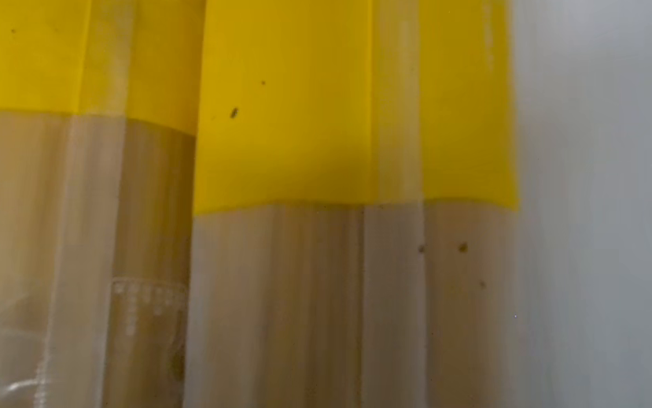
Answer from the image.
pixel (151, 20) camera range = 4.9 inches
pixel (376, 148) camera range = 4.1 inches
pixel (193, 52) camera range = 5.0 inches
